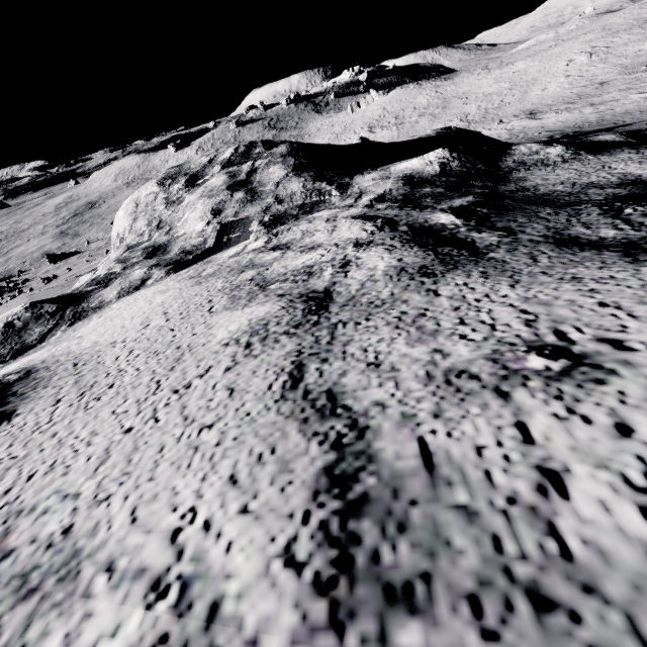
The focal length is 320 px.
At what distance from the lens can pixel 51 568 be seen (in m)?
0.76

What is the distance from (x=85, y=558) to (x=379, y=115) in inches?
3005

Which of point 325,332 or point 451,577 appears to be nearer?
point 451,577

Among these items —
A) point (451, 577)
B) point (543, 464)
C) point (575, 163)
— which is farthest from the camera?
point (575, 163)

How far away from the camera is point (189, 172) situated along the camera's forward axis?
19.6ft

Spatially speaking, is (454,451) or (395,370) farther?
(395,370)

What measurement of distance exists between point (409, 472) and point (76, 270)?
3446cm

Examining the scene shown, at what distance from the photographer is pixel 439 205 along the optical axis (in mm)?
2506

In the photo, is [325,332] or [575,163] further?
[575,163]

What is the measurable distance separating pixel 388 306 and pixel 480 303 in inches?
14.3

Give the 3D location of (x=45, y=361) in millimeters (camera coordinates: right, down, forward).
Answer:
(-1690, 231, 1971)

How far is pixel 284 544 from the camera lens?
66cm

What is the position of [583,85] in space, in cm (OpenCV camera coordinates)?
(2852, -2608, 3544)

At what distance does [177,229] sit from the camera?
4.72 metres

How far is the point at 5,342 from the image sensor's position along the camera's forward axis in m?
3.21

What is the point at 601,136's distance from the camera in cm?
393

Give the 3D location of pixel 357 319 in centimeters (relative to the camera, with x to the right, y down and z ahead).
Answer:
(15, -2, 139)

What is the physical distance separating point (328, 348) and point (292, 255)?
1.27 metres

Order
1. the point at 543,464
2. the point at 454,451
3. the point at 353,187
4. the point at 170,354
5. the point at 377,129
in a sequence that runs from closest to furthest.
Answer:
the point at 543,464 → the point at 454,451 → the point at 170,354 → the point at 353,187 → the point at 377,129

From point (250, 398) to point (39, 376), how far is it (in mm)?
1413

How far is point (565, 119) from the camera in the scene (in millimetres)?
27109

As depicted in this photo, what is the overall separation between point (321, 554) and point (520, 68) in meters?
69.7

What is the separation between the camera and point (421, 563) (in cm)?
57
